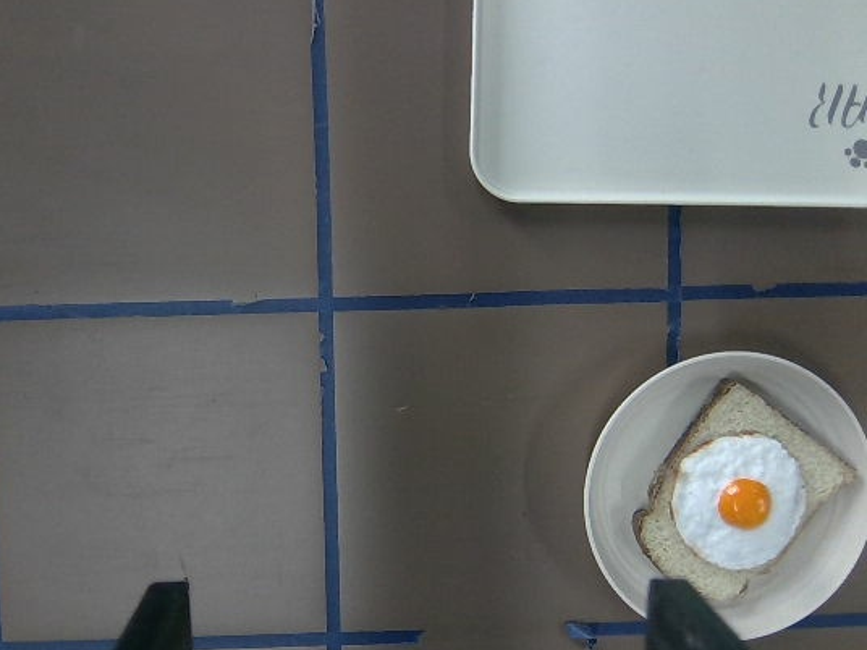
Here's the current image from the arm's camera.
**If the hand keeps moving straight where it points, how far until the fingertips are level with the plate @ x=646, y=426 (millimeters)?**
357 mm.

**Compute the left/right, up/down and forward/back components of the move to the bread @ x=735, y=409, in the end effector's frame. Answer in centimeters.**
Right: 24.1 cm, down: 3.4 cm, forward: 34.3 cm.

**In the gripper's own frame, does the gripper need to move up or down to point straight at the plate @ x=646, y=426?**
Down.

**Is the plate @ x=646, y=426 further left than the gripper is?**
No.

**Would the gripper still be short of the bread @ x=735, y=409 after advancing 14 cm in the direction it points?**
Yes.

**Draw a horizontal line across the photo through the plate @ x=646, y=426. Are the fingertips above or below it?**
Below.

